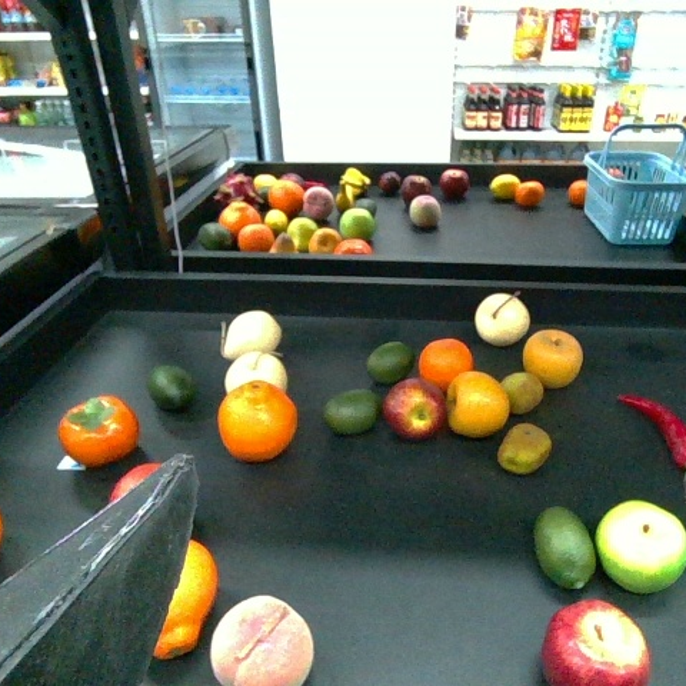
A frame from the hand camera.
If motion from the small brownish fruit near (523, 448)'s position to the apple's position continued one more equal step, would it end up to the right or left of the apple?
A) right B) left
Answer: B) left
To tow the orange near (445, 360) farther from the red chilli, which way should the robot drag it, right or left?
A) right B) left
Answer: B) left
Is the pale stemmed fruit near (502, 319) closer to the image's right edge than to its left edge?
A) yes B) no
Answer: A) yes
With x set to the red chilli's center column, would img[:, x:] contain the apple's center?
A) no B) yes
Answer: A) no
